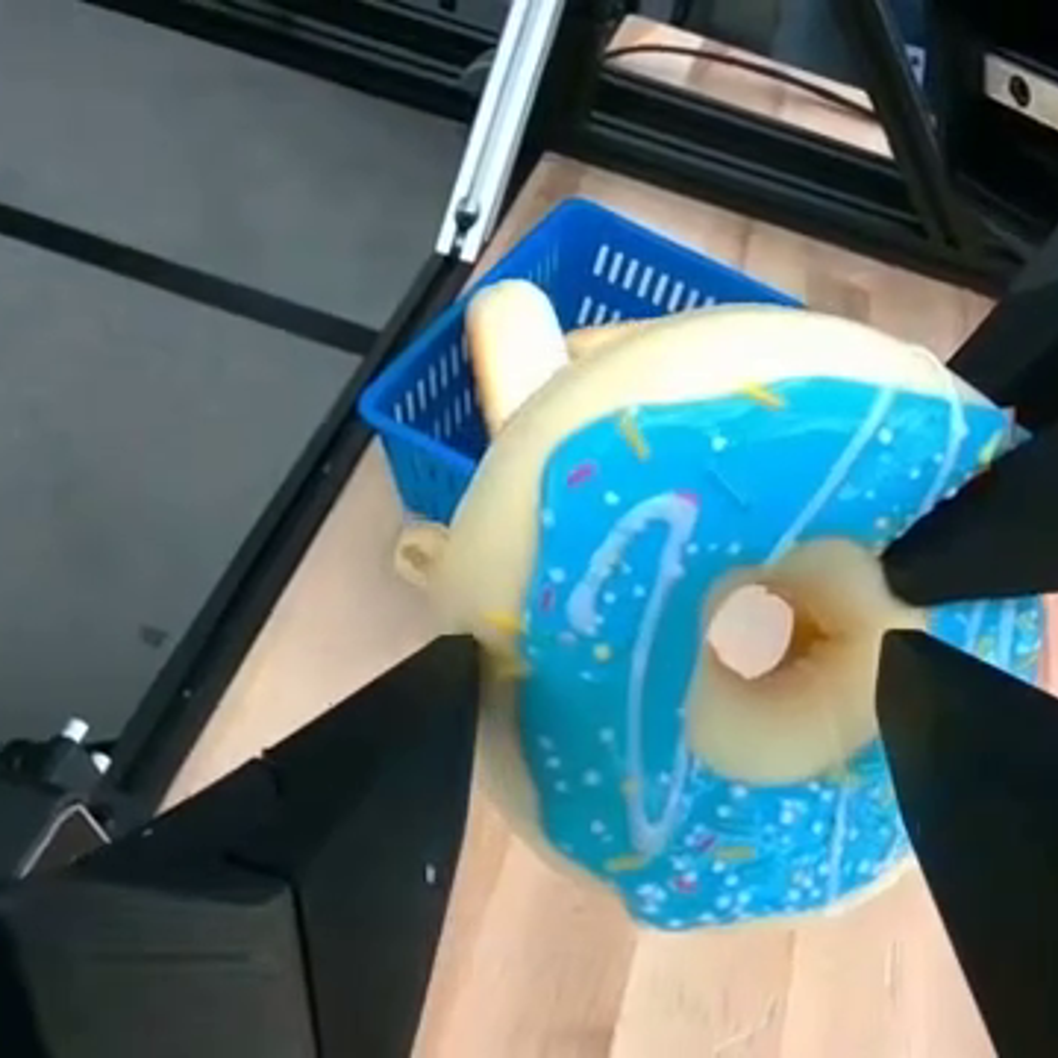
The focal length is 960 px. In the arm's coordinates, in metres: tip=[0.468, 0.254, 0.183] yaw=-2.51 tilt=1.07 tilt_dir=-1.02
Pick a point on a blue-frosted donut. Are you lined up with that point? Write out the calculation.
Blue-frosted donut: pixel (689, 486)
Going straight down, the gripper lands at: (700, 691)
Offset right in the image: about -0.005 m
Offset up in the image: about 0.011 m
Image right, in the arm's axes = (cos(yaw), sin(yaw)) = (cos(-2.51), sin(-2.51)) = (-0.807, -0.590)
Image up, in the arm's axes = (-sin(yaw), cos(yaw)) = (0.590, -0.807)
Move = offset right * image right + offset up * image up = -0.005 * (-0.807, -0.590) + 0.011 * (0.590, -0.807) = (0.011, -0.006) m
New position = tip + move = (0.468, 0.254) + (0.011, -0.006) = (0.479, 0.248) m
Length of the move = sqrt(0.011^2 + (-0.006)^2) = 0.013 m
Lined up (within 0.02 m)? 0.013 < 0.02, so yes
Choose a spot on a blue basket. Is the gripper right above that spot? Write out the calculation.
Blue basket: pixel (609, 268)
Going straight down, the gripper lands at: (700, 691)
Offset right in the image: about 0.010 m (measured parallel to the ground, though from here the point appears left of the landing spot)
Offset up in the image: about 0.283 m
Image right, in the arm's axes = (cos(yaw), sin(yaw)) = (cos(-2.51), sin(-2.51)) = (-0.807, -0.590)
Image up, in the arm's axes = (-sin(yaw), cos(yaw)) = (0.590, -0.807)
Move = offset right * image right + offset up * image up = 0.010 * (-0.807, -0.590) + 0.283 * (0.590, -0.807) = (0.159, -0.234) m
New position = tip + move = (0.468, 0.254) + (0.159, -0.234) = (0.627, 0.020) m
Length of the move = sqrt(0.159^2 + (-0.234)^2) = 0.283 m
Lined up (within 0.02 m)? 0.283 >= 0.02, so no
